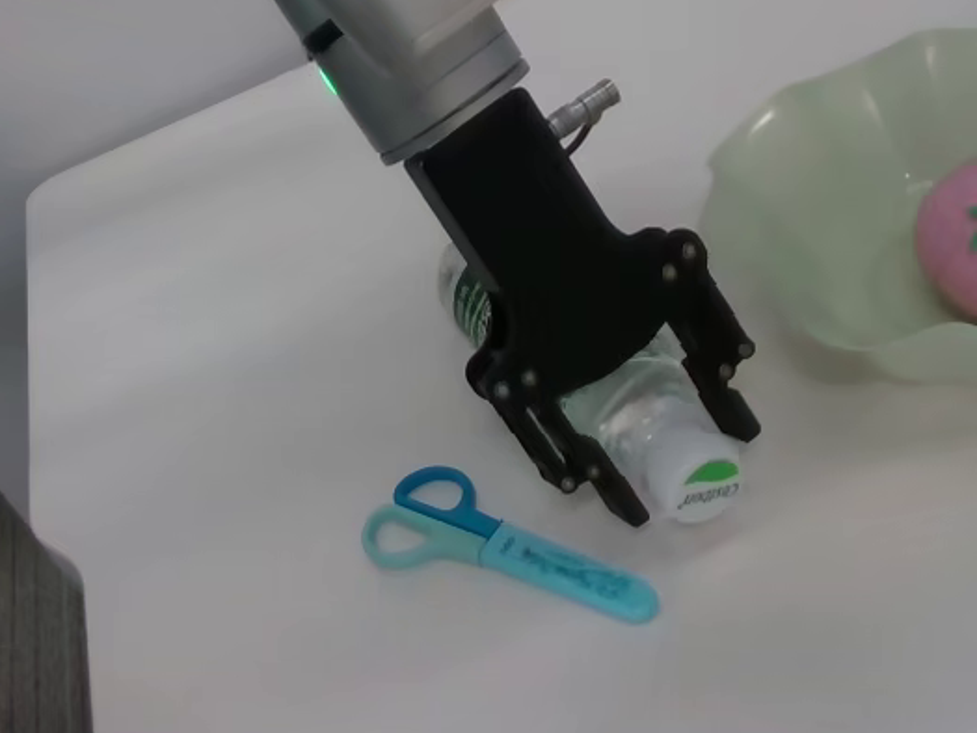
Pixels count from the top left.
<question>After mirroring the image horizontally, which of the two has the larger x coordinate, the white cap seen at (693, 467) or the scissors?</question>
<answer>The scissors.</answer>
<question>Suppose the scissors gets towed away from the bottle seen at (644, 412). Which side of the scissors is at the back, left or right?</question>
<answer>Right.</answer>
